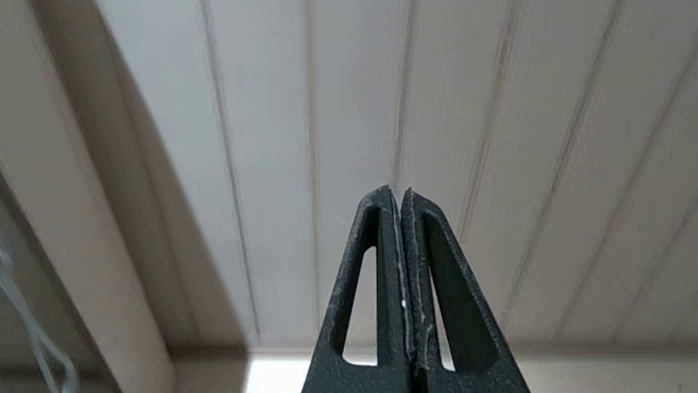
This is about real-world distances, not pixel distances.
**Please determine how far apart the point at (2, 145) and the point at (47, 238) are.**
Measured point to point, the point at (2, 145) and the point at (47, 238) are 0.121 m apart.

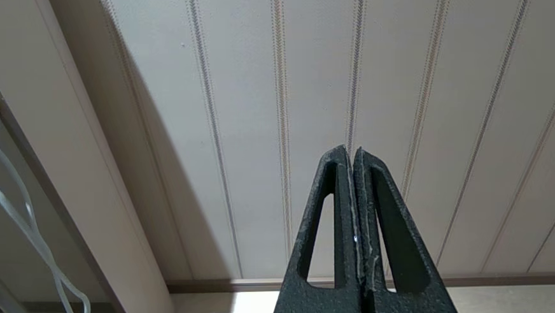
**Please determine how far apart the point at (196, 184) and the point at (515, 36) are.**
Measured point to point, the point at (196, 184) and the point at (515, 36) are 0.588 m apart.

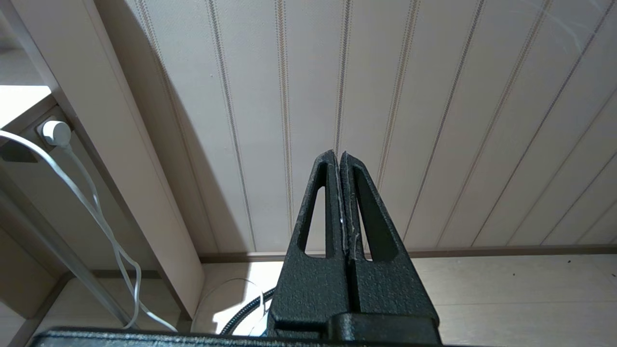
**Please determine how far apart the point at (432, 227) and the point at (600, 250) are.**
Measured point to point, the point at (432, 227) and the point at (600, 250) are 0.553 m apart.

